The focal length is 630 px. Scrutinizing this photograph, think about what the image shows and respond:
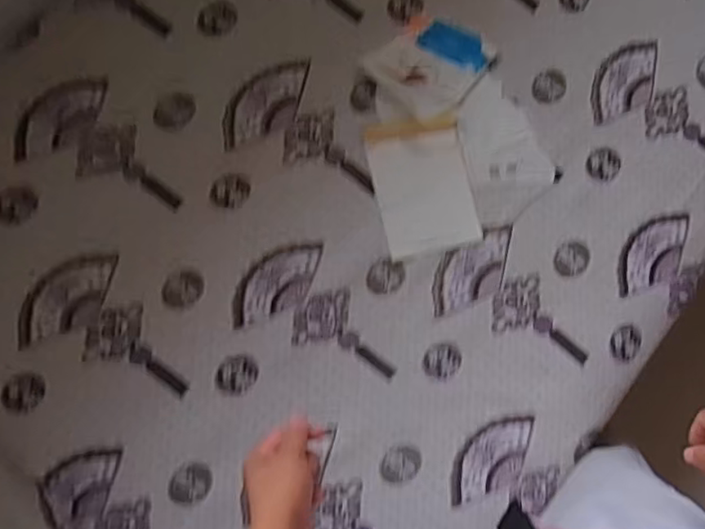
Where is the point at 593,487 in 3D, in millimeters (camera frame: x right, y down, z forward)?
(261, 242, 642)

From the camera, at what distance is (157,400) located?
0.813 metres

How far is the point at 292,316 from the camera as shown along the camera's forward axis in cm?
83.2

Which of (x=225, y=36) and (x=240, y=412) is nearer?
(x=240, y=412)

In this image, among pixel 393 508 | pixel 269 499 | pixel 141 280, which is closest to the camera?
pixel 269 499

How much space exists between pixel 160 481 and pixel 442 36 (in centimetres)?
69.2

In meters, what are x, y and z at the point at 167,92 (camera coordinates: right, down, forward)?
(-0.238, -0.224, 0.903)

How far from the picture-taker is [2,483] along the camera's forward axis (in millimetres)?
824

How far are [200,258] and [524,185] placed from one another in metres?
0.441

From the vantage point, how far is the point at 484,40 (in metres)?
0.897

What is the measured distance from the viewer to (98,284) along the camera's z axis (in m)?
0.858

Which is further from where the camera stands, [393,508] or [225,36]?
[225,36]

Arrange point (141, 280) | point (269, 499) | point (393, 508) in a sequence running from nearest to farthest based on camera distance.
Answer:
point (269, 499)
point (393, 508)
point (141, 280)

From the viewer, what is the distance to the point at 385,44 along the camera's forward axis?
2.960 feet

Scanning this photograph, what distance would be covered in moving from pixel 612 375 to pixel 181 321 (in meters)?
0.566

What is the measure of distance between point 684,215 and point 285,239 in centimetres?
54.3

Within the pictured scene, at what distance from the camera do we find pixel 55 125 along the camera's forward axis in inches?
35.43

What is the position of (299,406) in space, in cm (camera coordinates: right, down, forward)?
(-6.4, 18.2, 80.8)

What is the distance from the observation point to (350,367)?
32.05 inches

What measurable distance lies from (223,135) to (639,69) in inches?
23.20

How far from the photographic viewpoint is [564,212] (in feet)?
2.771

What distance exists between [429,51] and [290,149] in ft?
0.773
